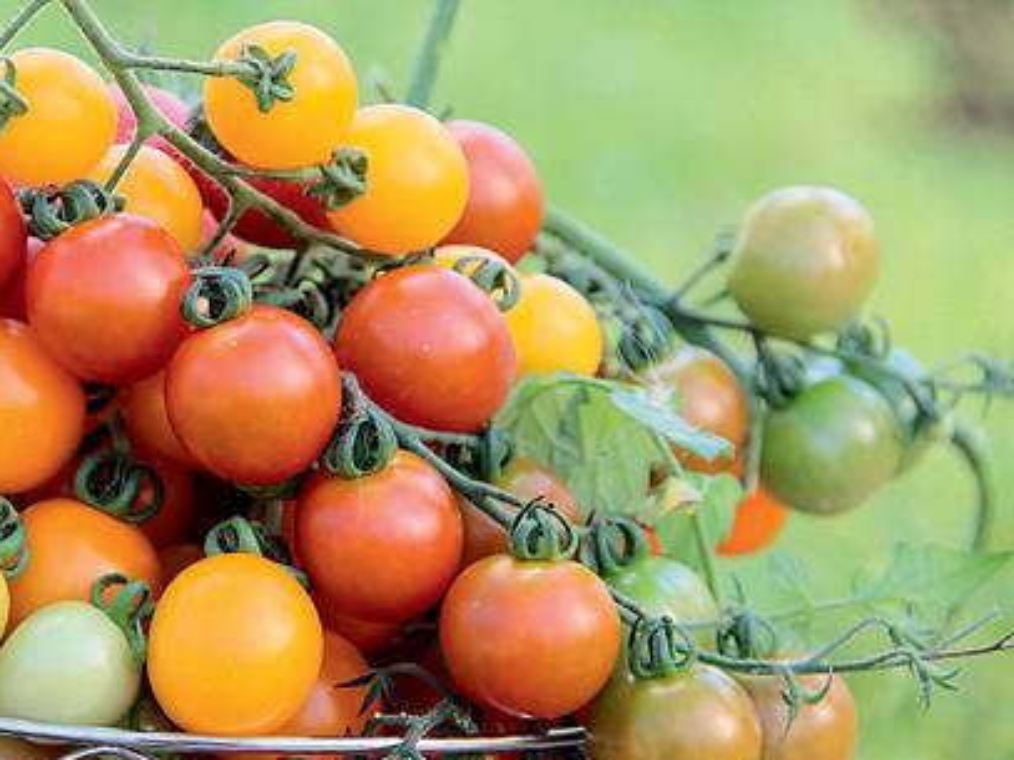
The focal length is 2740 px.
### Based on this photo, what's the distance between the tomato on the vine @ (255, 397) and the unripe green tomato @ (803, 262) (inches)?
~5.8in

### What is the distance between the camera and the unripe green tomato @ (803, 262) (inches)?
~20.7in

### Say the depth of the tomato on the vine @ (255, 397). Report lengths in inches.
~16.7in

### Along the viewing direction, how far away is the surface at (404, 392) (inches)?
~17.6in

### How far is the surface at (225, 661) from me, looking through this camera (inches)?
~16.5in

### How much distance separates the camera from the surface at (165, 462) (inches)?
~18.4in

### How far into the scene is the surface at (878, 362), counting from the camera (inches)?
~20.9in

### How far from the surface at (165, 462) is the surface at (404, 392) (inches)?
~1.8in

